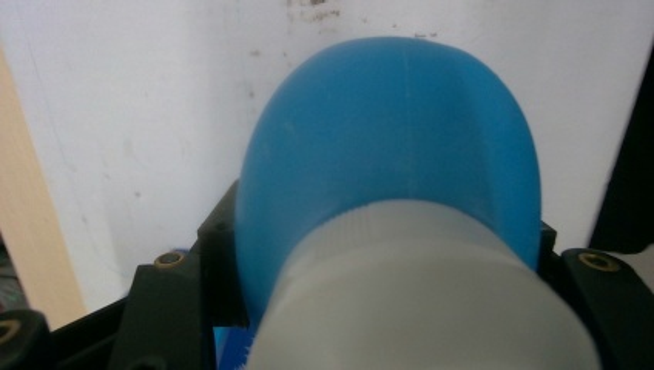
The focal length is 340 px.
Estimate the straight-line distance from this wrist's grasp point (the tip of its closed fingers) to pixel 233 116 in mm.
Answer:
199

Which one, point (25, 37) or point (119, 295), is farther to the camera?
point (119, 295)

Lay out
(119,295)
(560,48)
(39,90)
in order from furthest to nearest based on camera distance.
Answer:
(119,295), (39,90), (560,48)

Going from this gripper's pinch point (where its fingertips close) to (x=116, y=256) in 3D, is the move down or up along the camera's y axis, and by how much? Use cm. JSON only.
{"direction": "down", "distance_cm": 6.6}

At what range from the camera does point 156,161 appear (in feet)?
0.988

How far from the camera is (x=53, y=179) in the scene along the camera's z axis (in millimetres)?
318

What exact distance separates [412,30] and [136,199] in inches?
11.23

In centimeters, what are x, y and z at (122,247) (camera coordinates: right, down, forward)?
(-20.9, 6.3, 33.9)

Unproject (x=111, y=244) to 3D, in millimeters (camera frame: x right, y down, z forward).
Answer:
(-219, 60, 339)

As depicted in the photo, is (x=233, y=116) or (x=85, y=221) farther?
(x=85, y=221)

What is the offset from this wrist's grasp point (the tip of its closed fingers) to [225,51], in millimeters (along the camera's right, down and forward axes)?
(-89, -113, 148)

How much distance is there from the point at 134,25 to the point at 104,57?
4.0 centimetres

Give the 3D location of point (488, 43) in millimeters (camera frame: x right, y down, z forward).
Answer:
(118, -104, 244)

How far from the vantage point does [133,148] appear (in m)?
0.299

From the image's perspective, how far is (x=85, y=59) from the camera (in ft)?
0.898

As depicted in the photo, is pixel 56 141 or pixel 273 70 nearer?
pixel 273 70

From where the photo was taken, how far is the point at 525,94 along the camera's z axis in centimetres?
25.5

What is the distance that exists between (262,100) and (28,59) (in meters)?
0.200

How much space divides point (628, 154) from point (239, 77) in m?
0.317

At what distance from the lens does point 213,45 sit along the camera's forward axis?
26.1cm

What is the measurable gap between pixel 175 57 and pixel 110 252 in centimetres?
21.3

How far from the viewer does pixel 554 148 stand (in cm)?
26.7

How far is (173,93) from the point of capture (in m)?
0.278

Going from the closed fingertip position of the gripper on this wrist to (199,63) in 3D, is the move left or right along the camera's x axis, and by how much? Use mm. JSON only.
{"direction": "left", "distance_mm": 112}

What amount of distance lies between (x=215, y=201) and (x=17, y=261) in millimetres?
244

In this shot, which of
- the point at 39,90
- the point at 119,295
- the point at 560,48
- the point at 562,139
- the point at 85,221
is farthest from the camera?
the point at 119,295

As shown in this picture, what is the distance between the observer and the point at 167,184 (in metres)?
0.309
